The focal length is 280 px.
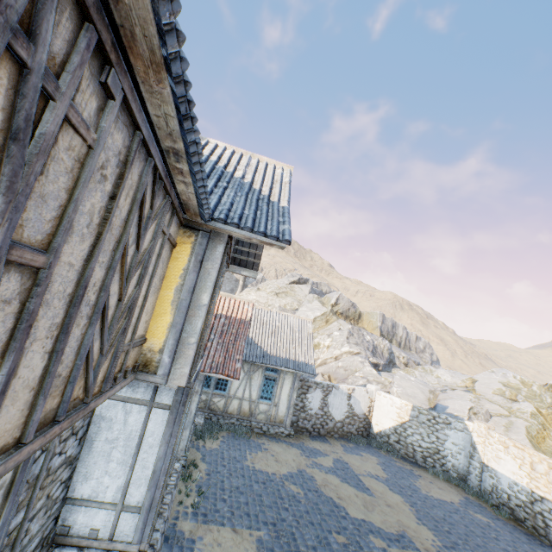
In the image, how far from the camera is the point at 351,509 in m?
9.58

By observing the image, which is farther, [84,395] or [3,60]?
[84,395]

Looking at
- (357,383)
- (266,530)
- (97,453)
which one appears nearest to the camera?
(97,453)

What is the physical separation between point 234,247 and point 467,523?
13.5 m

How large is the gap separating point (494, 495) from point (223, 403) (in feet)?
43.6

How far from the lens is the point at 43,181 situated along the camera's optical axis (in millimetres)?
1618

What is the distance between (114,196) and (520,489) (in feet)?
58.9

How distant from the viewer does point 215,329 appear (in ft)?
36.8

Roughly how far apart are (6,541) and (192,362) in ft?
9.94

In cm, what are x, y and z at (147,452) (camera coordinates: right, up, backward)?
(-241, -333, -520)

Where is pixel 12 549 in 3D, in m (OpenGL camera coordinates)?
(-3.37, -3.50, -3.53)

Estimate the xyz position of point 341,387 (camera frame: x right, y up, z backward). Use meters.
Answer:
(4.04, -6.84, -16.89)

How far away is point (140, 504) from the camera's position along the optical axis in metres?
5.07

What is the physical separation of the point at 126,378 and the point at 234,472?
8.16 m

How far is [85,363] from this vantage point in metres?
2.82

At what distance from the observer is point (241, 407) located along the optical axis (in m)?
14.5

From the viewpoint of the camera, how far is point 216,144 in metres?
7.67

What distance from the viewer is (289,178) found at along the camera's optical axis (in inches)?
299

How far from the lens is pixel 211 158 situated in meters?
7.04

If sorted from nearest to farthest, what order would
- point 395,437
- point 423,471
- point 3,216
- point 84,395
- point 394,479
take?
point 3,216 → point 84,395 → point 394,479 → point 423,471 → point 395,437

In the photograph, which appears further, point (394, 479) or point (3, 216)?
point (394, 479)

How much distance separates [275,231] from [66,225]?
3705mm

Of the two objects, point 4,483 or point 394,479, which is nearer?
point 4,483
